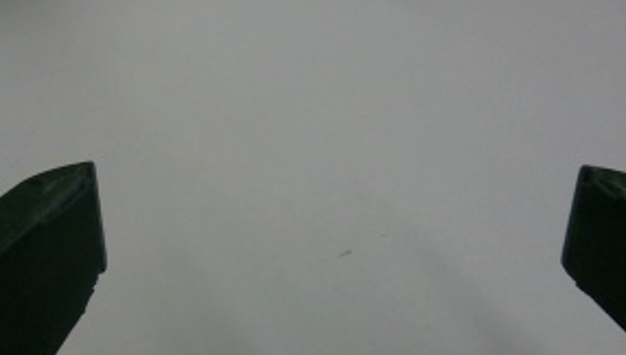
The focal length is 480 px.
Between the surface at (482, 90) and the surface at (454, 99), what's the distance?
2.3 cm
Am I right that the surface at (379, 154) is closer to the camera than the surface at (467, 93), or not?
yes
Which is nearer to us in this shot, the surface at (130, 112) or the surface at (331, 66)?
the surface at (130, 112)
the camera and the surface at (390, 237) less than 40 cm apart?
yes
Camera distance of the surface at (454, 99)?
28.1 cm
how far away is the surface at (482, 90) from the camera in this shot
29.0 cm
